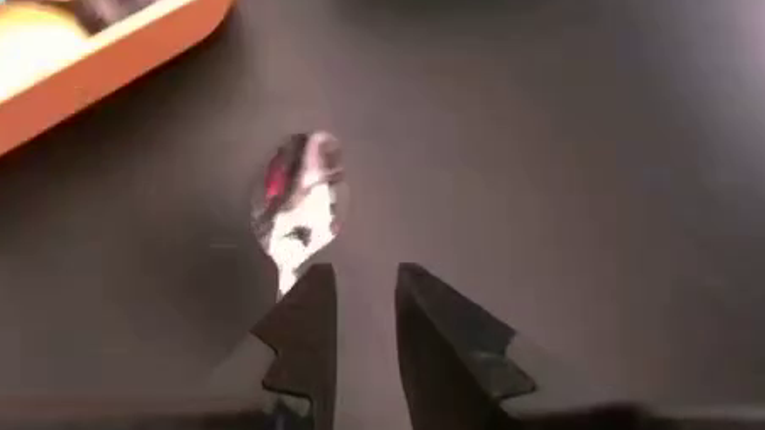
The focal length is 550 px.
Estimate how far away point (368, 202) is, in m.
0.239
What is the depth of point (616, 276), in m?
0.256
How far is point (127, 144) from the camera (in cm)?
22.4
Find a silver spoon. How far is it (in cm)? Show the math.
Position in the image: (303, 193)
Edges: (252, 209), (336, 217)
Apparent size = √((336 − 252)² + (217 − 209)²) = 84 px
Physical size ≈ 3.5 cm
Depth = focal length × physical size ÷ apparent size = 550 × 3.5 ÷ 84 = 22.9 cm
